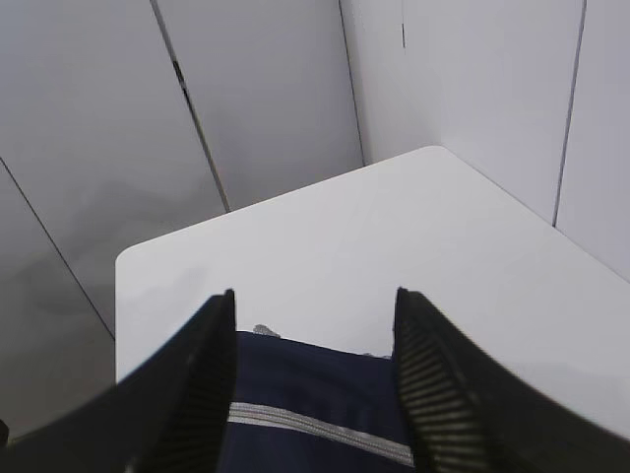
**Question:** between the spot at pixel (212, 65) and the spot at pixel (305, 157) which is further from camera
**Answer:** spot at pixel (305, 157)

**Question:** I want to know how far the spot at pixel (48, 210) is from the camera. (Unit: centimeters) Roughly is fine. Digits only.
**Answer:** 109

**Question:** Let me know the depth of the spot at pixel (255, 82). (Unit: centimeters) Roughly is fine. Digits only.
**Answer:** 113

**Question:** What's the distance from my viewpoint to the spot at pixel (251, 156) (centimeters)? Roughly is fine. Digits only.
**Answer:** 122

